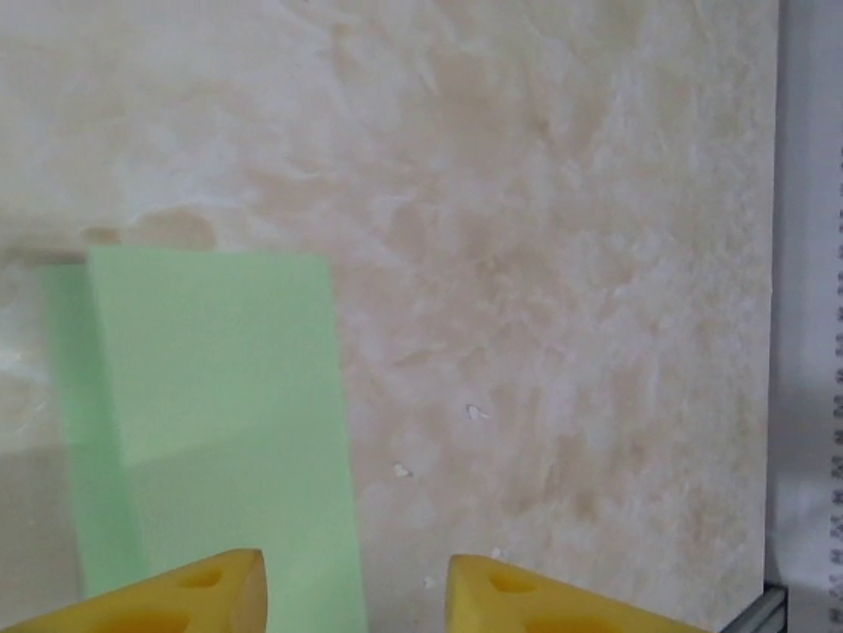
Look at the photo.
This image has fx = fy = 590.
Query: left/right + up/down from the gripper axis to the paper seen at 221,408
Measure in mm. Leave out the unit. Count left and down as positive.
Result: (44, 25)
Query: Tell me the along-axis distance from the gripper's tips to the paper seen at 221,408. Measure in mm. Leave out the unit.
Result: 98
